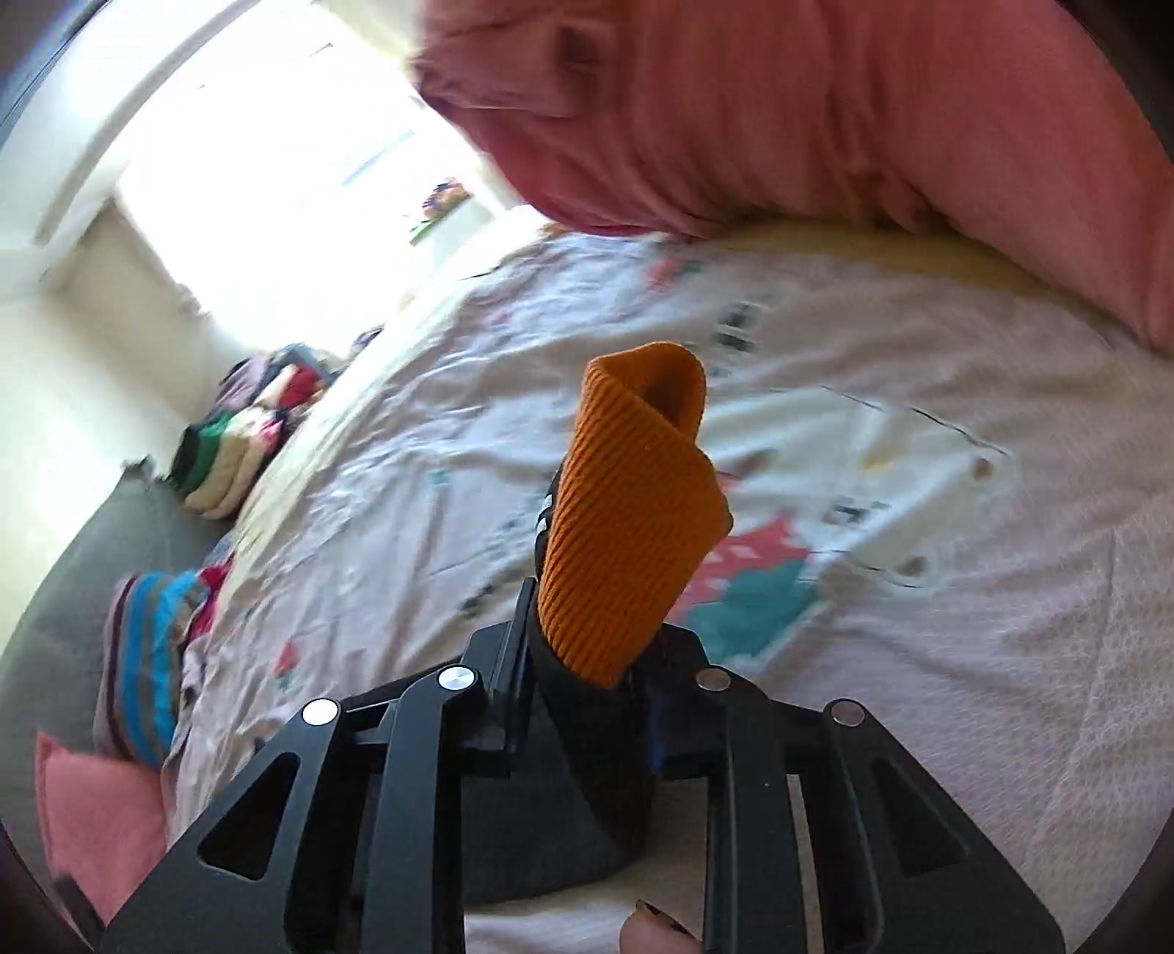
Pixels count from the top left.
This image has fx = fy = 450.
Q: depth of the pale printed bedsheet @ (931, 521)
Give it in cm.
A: Estimated at 12.6 centimeters.
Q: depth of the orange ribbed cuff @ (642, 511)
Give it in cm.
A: Estimated at 7.5 centimeters.
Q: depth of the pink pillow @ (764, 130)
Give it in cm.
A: Estimated at 20.3 centimeters.
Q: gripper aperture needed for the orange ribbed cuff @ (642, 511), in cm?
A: It's about 3.2 centimeters across.
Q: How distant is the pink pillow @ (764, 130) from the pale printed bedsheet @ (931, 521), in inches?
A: My estimate is 9.8 inches.
